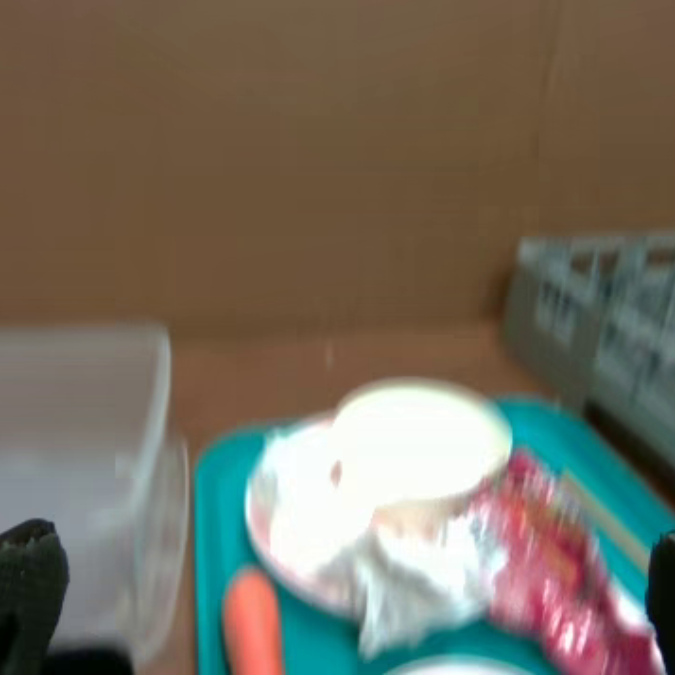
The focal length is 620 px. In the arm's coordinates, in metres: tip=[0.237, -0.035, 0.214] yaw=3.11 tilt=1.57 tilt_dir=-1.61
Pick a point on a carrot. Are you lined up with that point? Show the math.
Carrot: pixel (250, 598)
Going straight down, the gripper lands: below the picture
Offset right in the picture: about -0.046 m
Offset up in the picture: about 0.159 m
Picture right, in the arm's axes = (cos(yaw), sin(yaw)) = (cos(3.11), sin(3.11)) = (-1.000, 0.032)
Picture up, in the arm's axes = (-sin(yaw), cos(yaw)) = (-0.032, -1.000)
Move = offset right * picture right + offset up * picture up = -0.046 * (-1.000, 0.032) + 0.159 * (-0.032, -1.000) = (0.041, -0.160) m
New position = tip + move = (0.237, -0.035) + (0.041, -0.160) = (0.278, -0.195) m
Length of the move = sqrt(0.041^2 + (-0.160)^2) = 0.165 m
Lined up (within 0.02 m)? 0.165 >= 0.02, so no
